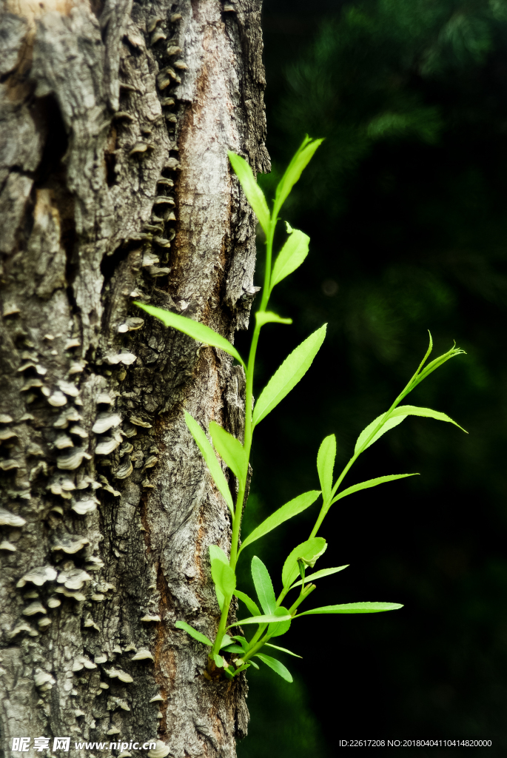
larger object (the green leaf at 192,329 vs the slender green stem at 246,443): slender green stem
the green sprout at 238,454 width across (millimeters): 95
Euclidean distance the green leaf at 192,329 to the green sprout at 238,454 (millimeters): 46
